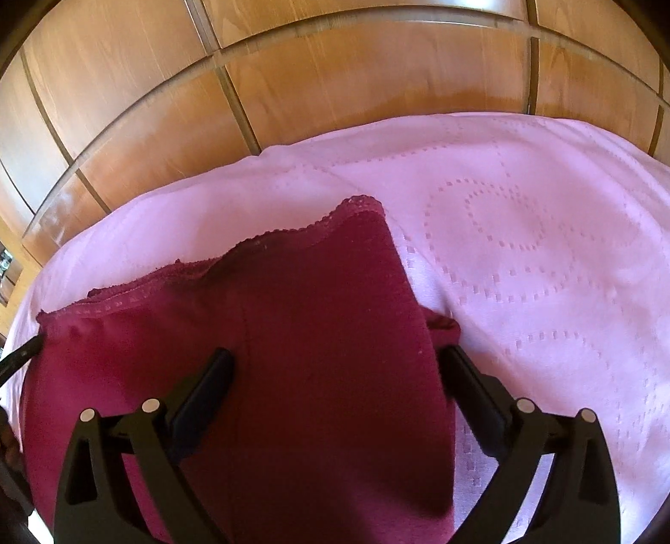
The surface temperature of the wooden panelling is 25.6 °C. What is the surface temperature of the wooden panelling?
25.6 °C

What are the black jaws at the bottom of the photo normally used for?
They are used for gripping and picking up objects.

Depth to the point seen at (337,80), please. Report lengths in cm.
25.7 cm

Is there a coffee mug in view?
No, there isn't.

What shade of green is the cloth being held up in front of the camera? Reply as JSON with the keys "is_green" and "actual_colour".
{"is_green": false, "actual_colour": "dark red"}

Pick the nearer of the pink bedspread seen at (529,233) and the point at (181,268).
The pink bedspread seen at (529,233)

